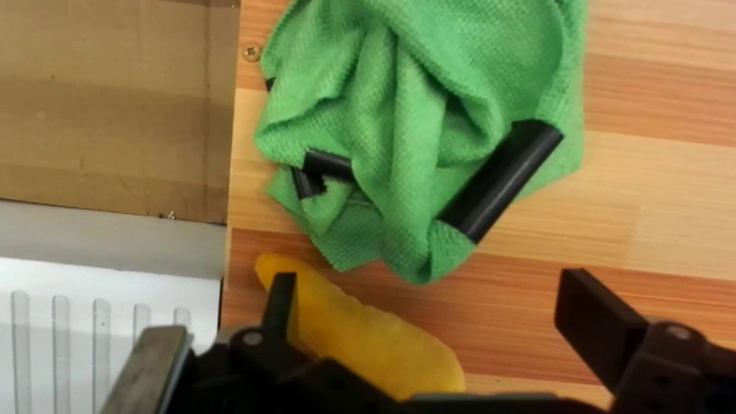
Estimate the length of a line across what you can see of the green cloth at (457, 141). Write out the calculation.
Real size ≈ 12.6 cm
Endpoints: (255, 141), (582, 141)
Apparent size = 582 − 255 = 327 px
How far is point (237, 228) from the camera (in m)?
0.22
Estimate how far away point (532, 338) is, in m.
0.23
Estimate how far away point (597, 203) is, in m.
0.21
